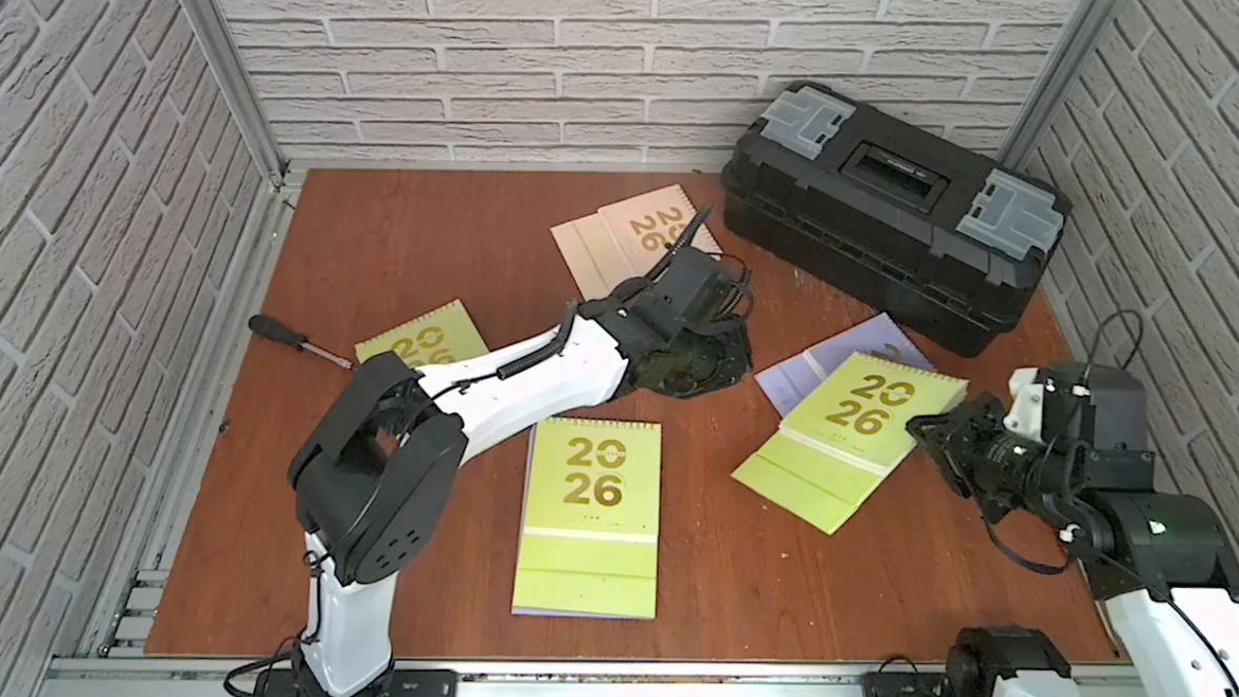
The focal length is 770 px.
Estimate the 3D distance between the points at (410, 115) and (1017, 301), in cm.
88.9
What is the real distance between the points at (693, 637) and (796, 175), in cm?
56.4
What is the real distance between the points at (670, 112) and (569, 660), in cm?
76.8
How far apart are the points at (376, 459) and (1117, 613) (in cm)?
49.9
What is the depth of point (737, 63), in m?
1.133
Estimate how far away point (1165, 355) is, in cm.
91.9
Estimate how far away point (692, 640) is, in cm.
80.7
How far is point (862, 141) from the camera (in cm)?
102.4
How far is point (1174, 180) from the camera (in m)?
0.906
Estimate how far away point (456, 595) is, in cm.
82.7
